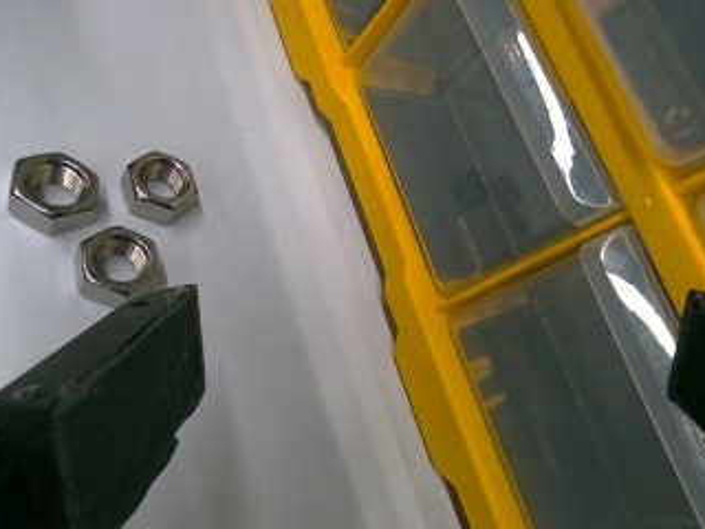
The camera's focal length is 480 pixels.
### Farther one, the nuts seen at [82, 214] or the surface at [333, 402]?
surface at [333, 402]

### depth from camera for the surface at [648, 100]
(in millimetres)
123

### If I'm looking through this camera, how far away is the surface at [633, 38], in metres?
0.124

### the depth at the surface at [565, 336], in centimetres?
15.2

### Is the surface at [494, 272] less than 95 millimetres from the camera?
no

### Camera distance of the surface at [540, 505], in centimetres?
16.7

